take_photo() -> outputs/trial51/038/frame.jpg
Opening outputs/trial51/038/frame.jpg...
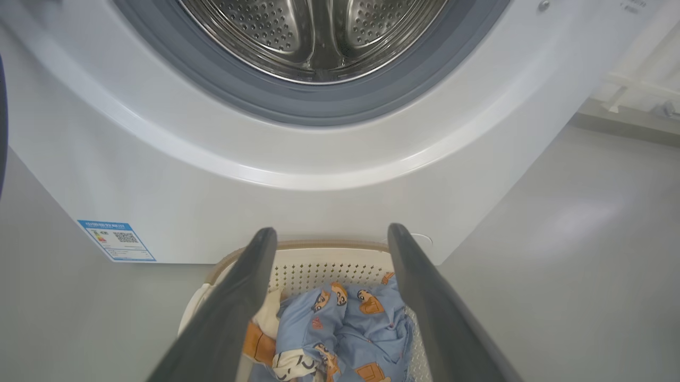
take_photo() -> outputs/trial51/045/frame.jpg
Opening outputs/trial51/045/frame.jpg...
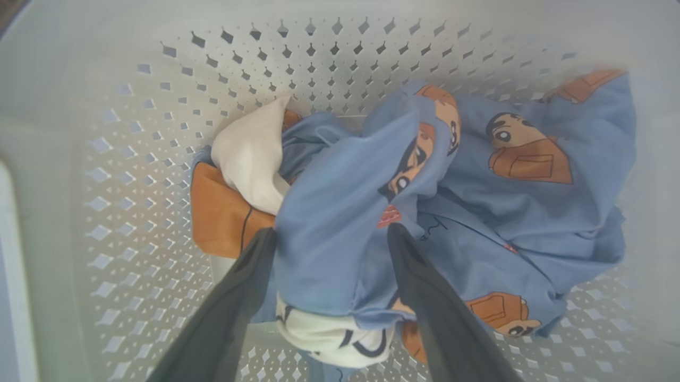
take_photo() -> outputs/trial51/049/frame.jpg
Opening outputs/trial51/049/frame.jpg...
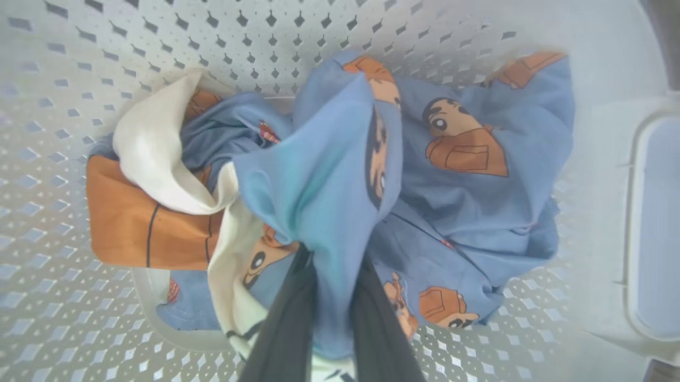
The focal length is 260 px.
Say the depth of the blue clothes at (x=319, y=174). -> 6.6 cm
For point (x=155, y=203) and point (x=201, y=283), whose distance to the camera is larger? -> point (x=201, y=283)
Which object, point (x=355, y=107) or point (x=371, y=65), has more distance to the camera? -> point (x=371, y=65)
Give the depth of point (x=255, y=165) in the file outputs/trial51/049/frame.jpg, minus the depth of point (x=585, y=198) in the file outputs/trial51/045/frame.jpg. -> -4.9 cm
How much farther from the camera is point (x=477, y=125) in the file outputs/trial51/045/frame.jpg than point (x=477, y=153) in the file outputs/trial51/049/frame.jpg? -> 2.4 cm
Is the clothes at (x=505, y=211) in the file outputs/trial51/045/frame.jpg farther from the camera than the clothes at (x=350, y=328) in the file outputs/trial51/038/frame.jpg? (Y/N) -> N
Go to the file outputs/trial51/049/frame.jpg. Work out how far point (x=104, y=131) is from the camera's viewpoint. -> 12.9 cm
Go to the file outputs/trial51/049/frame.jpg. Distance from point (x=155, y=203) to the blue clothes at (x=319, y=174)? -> 11.0 cm
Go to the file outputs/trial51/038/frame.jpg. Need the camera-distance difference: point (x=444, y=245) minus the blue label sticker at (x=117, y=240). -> 9.3 cm
